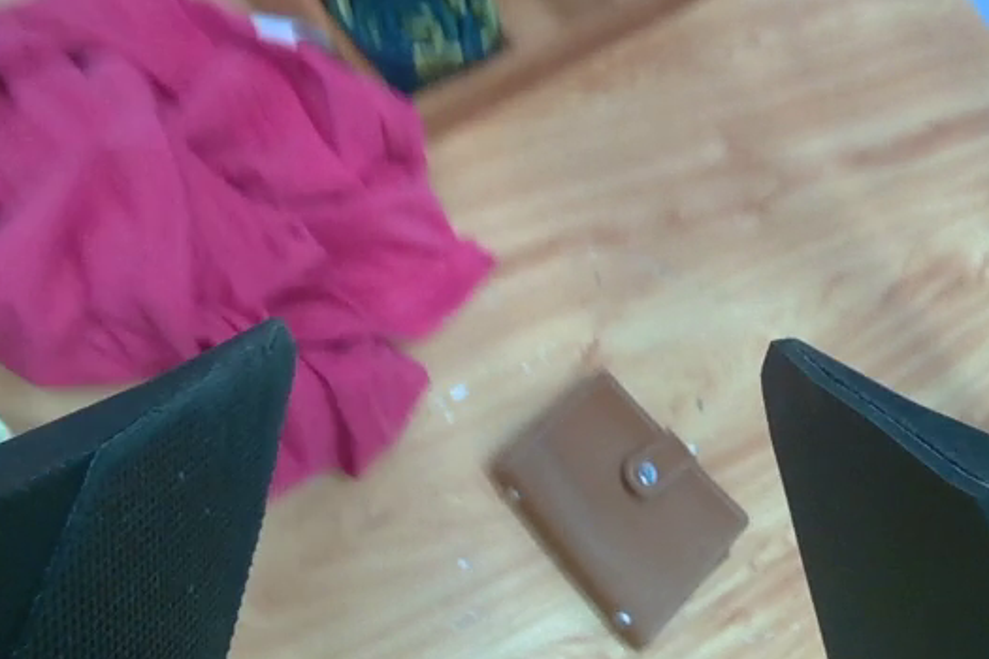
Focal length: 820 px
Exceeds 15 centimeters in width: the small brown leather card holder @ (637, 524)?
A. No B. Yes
A
